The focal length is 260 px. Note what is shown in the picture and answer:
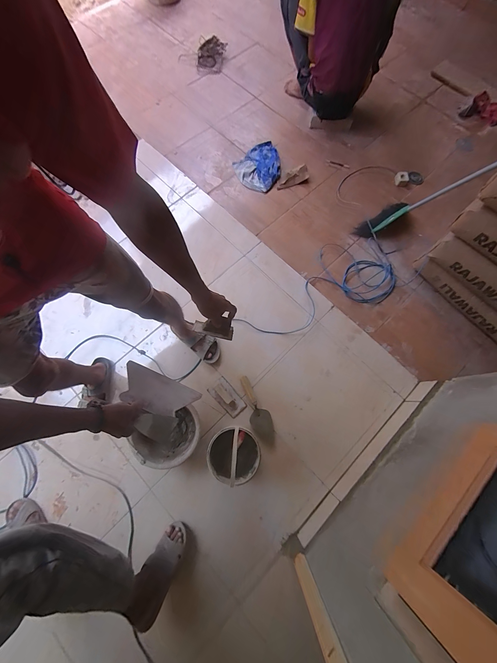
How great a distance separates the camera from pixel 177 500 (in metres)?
0.969

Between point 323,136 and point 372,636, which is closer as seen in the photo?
point 372,636

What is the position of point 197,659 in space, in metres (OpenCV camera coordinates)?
(-0.170, 1.088, 0.847)

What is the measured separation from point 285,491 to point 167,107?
2.191 m

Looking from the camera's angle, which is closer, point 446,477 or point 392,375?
point 446,477

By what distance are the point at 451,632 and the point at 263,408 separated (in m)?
0.745

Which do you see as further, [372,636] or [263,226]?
[263,226]

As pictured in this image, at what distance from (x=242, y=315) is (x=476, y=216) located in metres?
0.948

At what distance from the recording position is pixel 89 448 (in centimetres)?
100.3

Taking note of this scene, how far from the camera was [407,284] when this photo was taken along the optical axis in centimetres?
125.0

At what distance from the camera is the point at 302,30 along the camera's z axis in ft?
4.027

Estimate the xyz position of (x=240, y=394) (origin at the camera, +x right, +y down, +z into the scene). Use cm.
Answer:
(-3.3, 26.7, 107.5)

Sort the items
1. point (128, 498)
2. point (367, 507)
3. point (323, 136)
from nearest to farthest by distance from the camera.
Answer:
1. point (367, 507)
2. point (128, 498)
3. point (323, 136)

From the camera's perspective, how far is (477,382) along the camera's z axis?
0.807 m

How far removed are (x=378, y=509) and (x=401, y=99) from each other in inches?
95.21

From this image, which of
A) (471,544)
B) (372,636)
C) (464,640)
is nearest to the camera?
(464,640)

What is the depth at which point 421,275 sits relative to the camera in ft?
4.067

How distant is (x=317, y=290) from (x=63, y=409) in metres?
1.070

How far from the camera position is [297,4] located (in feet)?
3.793

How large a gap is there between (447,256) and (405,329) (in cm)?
34.5

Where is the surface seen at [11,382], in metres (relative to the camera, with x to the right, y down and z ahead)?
(-0.542, 0.117, 0.584)

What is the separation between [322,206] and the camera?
1395 mm

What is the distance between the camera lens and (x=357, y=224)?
1.354 meters
